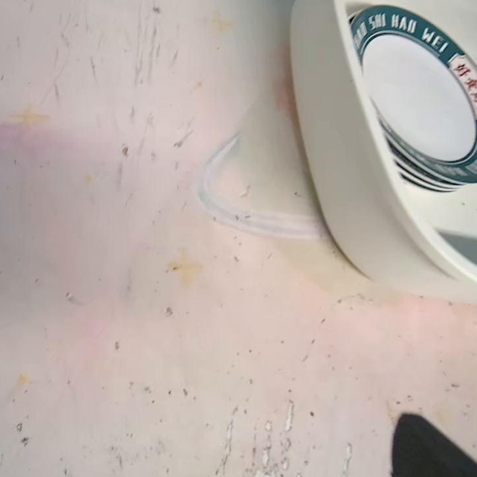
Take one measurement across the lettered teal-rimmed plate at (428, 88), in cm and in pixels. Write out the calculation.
True span ≈ 18.1 cm
Opposite edges: (391, 6), (470, 183)
Span in pixels = √((470 - 391)² + (183 - 6)²) = 194 px
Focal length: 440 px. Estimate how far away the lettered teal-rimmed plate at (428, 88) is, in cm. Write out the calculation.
Distance = focal length · true span / span in pixels = 440 · 18.1 / 194 = 41.1 cm
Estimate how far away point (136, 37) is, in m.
0.354
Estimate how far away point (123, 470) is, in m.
0.230
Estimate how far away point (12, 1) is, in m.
0.325
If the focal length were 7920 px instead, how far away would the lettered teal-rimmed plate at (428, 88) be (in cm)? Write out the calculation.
Distance = focal length · true span / span in pixels = 7920 · 18.1 / 194 = 738.9 cm
